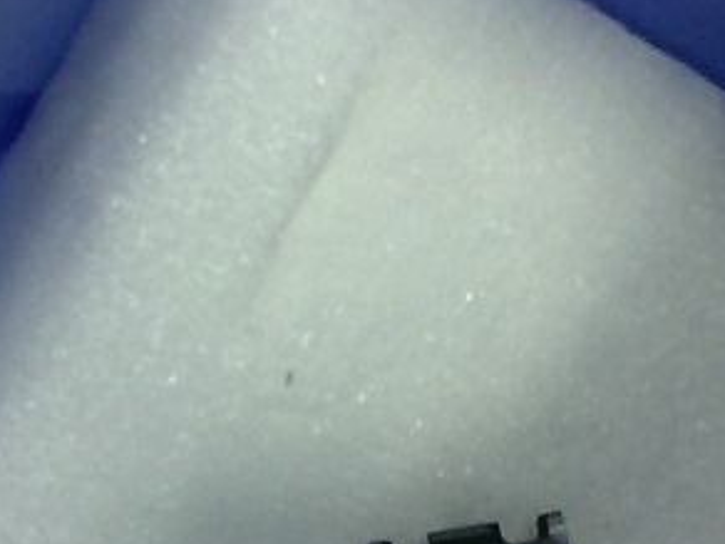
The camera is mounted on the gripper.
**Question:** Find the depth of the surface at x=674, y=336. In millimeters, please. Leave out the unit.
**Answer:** 170

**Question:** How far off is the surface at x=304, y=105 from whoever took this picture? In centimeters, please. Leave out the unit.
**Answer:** 16.5

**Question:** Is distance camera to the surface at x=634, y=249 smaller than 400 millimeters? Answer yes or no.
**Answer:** yes

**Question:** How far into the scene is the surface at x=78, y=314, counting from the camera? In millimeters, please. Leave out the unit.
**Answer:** 168

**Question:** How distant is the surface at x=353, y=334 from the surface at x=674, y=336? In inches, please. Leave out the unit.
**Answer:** 1.9

